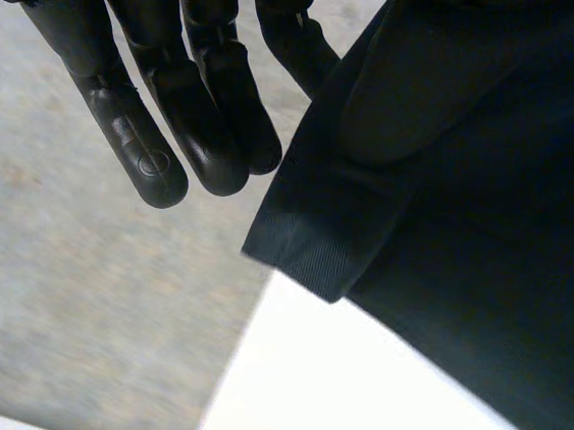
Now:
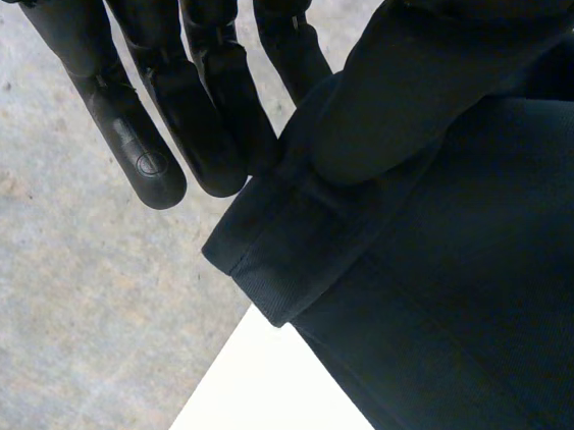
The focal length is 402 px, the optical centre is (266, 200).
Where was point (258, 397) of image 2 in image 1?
[297, 346]
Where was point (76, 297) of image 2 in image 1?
[103, 274]
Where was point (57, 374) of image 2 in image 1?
[98, 351]
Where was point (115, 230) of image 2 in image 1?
[129, 203]
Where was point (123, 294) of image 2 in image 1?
[148, 266]
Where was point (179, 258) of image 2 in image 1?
[199, 222]
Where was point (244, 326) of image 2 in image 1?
[274, 280]
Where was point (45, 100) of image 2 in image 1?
[33, 80]
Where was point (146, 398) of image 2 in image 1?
[188, 363]
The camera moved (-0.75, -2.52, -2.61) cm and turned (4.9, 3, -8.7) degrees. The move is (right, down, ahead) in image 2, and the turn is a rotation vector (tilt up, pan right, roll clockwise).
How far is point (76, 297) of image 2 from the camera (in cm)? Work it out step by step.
Same point in image 1: (103, 274)
Lens distortion: small
Without the rotation = (103, 274) rotated by (-4.9, -3, 8.7) degrees = (62, 284)
Disparity in x = 62 − 76 = -14 px
Pixels from centre = 62 − 266 = -204 px
Depth = (focal length × move right − pixels from centre × move ahead) / disparity = (402 × (-0.75) − (-204) × (-2.61)) / (-14) = (-301.5 − 532.44) / (-14) = -833.94 / (-14) = 59.6 cm
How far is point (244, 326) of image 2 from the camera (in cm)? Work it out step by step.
Same point in image 1: (274, 280)
Lens distortion: small
Without the rotation = (274, 280) rotated by (-4.9, -3, 8.7) degrees = (238, 315)
Disparity in y = 315 − 326 = -11 px
Pixels from centre = 315 − 200 = 115 px
Depth = (focal length × move down − pixels from centre × move ahead) / disparity = (402 × (-2.52) − 115 × (-2.61)) / (-11) = (-1013.04 − (-300.15)) / (-11) = -712.89 / (-11) = 64.8 cm
